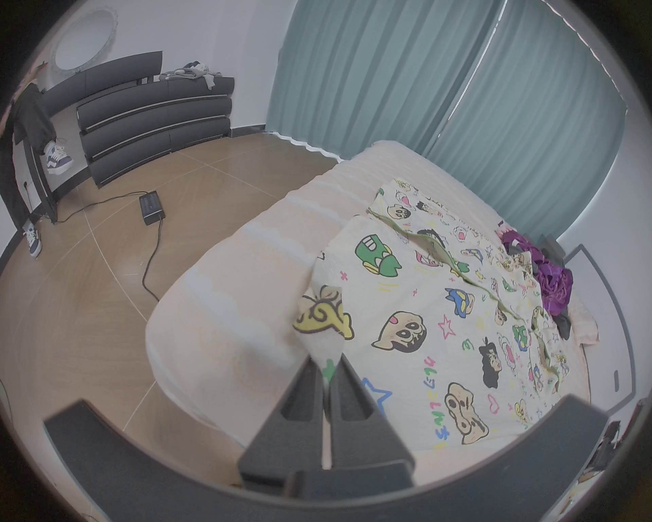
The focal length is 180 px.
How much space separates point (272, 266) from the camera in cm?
13.7

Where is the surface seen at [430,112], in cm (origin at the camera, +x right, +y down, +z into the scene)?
(83.5, -118.4, 100.8)

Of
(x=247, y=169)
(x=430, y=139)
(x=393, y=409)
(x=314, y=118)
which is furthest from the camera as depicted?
(x=314, y=118)

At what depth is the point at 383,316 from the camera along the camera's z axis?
4.71 inches

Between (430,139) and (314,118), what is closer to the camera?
(430,139)

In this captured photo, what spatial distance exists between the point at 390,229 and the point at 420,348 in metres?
0.131

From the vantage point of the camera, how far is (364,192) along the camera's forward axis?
28.1cm

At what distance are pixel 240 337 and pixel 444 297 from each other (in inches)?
6.95

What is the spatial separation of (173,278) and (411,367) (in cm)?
68.4

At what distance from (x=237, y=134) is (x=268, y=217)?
183.1 centimetres

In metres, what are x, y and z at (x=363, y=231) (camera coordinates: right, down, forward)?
(0.038, -0.029, 0.172)

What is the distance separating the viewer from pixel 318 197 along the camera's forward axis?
233 mm

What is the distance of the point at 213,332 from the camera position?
0.094 m

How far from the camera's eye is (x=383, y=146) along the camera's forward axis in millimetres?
731

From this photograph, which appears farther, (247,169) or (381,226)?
(247,169)

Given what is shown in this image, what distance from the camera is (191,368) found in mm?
81

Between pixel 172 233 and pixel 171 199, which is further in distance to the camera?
pixel 171 199

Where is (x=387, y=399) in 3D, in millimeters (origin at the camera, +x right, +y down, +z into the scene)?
(38, 84, 87)

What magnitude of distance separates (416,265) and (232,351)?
0.174m

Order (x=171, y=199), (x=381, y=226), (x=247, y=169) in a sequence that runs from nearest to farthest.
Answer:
(x=381, y=226) < (x=171, y=199) < (x=247, y=169)

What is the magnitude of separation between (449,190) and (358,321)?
76.3 centimetres

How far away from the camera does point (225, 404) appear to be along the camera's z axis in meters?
0.074

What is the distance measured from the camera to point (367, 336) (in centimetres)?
10.5
